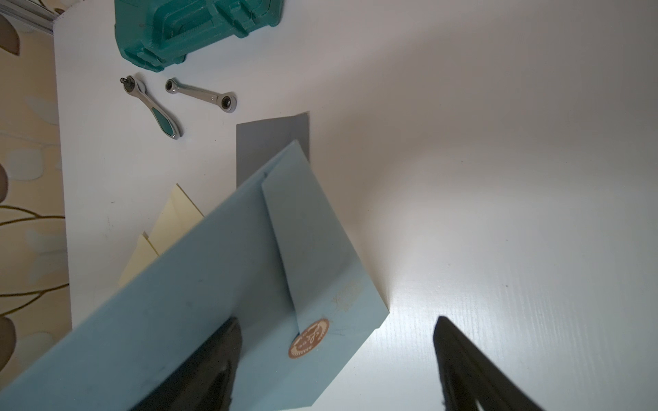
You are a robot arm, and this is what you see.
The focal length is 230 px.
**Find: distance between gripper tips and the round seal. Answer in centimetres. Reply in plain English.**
Right now, the round seal is 6.8 cm from the gripper tips.

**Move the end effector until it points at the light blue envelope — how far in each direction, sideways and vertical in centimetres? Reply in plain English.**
In the wrist camera view, aligning the jaws with the light blue envelope takes a move of 4.3 cm left and 2.6 cm up.

